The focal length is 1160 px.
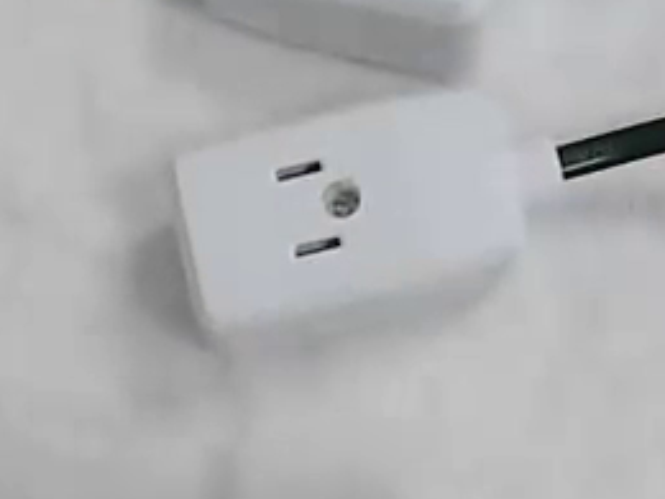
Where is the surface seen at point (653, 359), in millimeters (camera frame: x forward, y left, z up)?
(164, -43, -15)

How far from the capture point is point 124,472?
0.531 ft

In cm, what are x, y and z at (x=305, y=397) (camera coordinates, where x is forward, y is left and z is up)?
(16.4, 0.4, -2.1)

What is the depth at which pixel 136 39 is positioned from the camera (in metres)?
0.179

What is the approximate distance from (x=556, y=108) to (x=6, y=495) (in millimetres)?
96

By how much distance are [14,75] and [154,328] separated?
4.6 cm

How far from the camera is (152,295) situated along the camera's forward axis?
0.554 ft

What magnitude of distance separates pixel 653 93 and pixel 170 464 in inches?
3.35

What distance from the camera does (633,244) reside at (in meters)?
0.168

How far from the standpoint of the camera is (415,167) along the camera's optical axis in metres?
0.160

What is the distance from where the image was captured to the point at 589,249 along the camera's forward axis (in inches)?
6.62

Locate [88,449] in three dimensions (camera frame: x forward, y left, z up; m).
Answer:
(0.163, 0.035, -0.029)

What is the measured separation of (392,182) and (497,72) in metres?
0.027

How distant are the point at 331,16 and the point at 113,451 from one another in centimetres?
7.0

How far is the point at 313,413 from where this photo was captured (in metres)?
0.163

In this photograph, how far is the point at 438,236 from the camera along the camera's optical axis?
159 mm

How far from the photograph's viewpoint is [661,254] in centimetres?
16.8

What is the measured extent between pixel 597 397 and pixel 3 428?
83mm
